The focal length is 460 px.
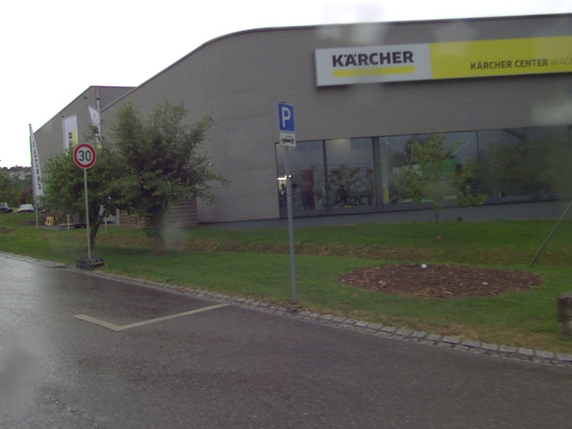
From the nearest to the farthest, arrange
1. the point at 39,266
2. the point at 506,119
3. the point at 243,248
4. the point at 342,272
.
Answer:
1. the point at 342,272
2. the point at 39,266
3. the point at 243,248
4. the point at 506,119

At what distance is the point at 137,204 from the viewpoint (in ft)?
42.5

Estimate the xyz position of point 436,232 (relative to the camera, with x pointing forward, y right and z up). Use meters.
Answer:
(16.74, 5.05, -0.61)

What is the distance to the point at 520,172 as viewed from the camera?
24655 millimetres

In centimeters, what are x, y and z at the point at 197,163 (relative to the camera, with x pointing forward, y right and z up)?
(1360, -266, 149)

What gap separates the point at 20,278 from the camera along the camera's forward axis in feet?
30.5

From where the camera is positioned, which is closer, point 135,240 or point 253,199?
point 135,240

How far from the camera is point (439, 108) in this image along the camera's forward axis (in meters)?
20.4

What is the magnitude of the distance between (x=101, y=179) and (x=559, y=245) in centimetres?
1355

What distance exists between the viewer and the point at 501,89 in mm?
20994

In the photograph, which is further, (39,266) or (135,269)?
(39,266)

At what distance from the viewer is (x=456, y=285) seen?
851cm

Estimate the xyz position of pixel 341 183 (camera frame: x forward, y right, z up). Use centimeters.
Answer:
(3197, 366, 207)

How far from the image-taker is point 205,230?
62.6ft

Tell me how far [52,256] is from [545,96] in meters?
20.5

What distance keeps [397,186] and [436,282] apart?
23.4 ft

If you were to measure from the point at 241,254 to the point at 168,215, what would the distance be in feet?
7.47

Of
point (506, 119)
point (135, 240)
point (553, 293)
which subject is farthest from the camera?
point (506, 119)

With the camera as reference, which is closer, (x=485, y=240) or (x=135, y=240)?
(x=485, y=240)

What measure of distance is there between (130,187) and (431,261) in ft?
24.7

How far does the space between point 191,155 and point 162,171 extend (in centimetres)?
91

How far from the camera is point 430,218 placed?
66.6ft

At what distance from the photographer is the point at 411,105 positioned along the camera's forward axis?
20155 millimetres
